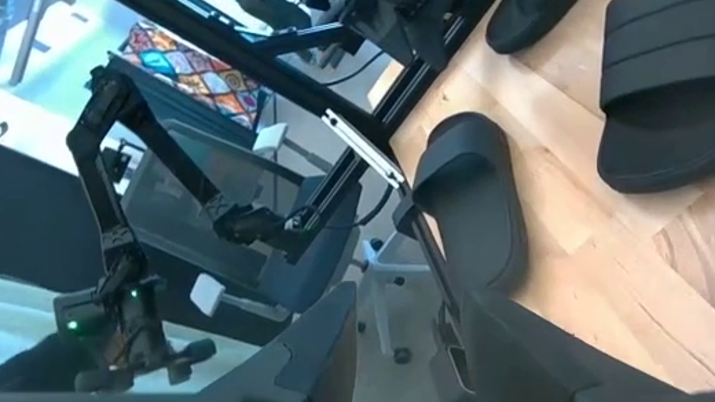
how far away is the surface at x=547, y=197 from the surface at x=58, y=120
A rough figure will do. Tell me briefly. Between the surface at x=58, y=120 and the surface at x=547, y=197, the distance is 17 ft.
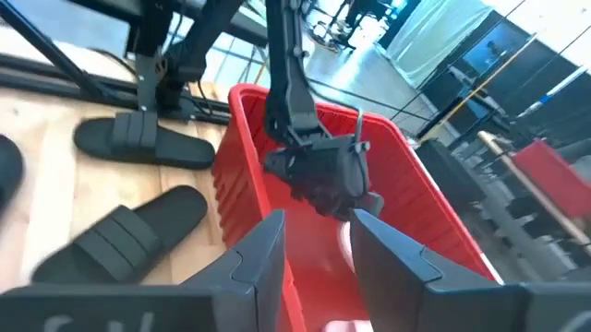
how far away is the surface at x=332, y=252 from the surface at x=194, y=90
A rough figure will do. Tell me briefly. Between the surface at x=194, y=90 and the surface at x=332, y=252, the distance is 2 ft.
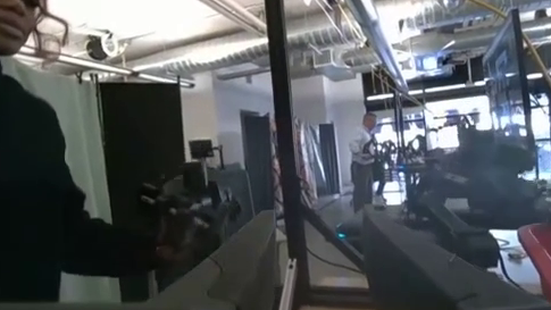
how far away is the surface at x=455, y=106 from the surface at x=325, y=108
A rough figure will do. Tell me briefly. Between the surface at x=325, y=108 and the surface at x=455, y=106, the distance is 6 ft.
